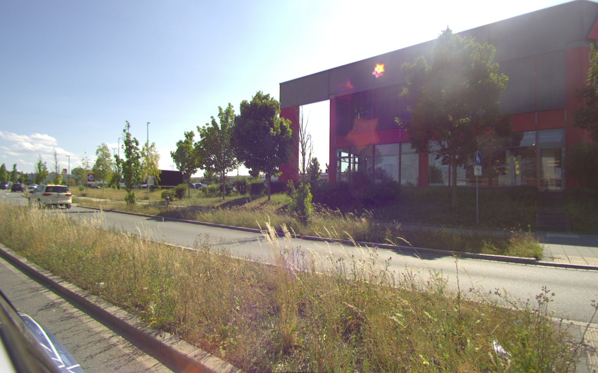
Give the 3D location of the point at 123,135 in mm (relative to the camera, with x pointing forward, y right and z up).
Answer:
(22061, -12106, 3494)

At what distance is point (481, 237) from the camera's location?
9.83m

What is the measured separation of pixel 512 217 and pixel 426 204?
14.6 ft

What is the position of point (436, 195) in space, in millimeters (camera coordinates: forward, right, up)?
(19041, 8736, -615)

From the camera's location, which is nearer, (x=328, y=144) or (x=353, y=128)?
(x=353, y=128)

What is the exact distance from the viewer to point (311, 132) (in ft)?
43.5

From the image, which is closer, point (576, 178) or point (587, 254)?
point (587, 254)

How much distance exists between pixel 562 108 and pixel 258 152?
18.7 meters

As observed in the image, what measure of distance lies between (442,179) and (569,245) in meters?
16.1

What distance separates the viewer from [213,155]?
26316 mm

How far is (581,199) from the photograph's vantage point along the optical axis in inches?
608

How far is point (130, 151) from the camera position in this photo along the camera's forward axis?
22013mm

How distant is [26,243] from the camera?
7.25 meters

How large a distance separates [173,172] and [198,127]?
24730mm

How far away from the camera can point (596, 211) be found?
13.1 m

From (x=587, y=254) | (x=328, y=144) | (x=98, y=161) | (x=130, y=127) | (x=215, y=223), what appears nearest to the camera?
(x=587, y=254)

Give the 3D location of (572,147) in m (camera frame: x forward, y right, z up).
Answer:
(17.81, 15.97, 2.13)

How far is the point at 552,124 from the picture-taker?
60.0ft

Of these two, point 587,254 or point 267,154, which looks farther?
point 267,154

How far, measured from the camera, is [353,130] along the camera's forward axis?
26685 millimetres

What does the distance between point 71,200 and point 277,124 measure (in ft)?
48.1

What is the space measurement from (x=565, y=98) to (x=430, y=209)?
35.0ft

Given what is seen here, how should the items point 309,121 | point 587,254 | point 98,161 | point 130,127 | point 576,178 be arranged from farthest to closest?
1. point 98,161
2. point 130,127
3. point 576,178
4. point 309,121
5. point 587,254
